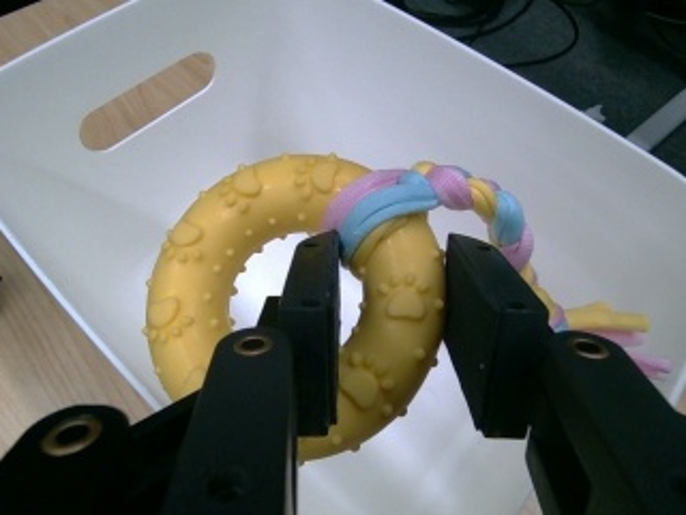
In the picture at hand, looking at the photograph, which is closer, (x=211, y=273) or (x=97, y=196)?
(x=211, y=273)

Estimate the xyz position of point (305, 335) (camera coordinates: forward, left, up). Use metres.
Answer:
(0.073, 0.006, -0.012)

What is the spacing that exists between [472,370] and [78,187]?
233 millimetres

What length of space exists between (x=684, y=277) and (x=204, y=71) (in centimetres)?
37.9

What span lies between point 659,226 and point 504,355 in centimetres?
15.2

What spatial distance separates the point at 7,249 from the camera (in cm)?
31.7

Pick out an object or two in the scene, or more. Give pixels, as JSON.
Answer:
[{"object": "yellow ring toy", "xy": [224, 280]}]

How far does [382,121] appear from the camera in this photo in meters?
0.27

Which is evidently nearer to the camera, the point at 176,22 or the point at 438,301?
the point at 438,301

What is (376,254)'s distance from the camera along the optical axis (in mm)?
92

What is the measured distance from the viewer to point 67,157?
0.23 metres

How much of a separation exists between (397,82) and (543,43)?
1.48 meters

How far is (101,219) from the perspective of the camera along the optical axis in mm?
264

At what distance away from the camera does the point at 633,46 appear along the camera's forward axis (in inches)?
57.31

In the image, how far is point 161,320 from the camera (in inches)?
3.85

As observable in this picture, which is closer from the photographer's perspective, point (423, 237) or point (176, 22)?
point (423, 237)

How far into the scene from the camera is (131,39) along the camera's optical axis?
0.22m

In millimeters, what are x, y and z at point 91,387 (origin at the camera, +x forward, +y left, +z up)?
(273, 146, -75)
